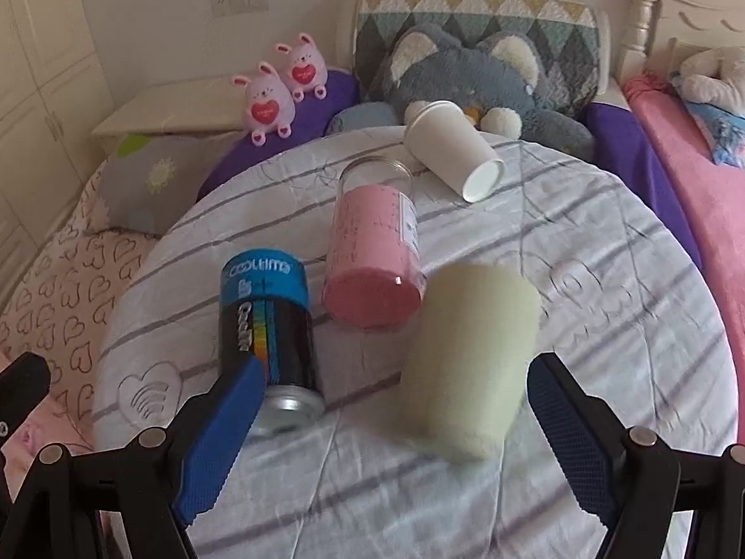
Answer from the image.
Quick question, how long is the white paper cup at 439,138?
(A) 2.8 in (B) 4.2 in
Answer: (B)
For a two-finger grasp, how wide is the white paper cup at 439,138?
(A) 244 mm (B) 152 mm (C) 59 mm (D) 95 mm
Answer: (C)
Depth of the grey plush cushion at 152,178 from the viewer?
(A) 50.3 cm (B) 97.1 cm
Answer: (B)
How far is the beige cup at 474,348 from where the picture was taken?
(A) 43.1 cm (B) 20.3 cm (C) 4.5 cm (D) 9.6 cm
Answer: (B)
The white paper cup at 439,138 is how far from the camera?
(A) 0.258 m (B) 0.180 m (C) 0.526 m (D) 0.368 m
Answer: (D)
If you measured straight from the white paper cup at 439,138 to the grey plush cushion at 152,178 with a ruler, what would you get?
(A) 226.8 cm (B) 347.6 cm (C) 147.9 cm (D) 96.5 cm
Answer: (D)
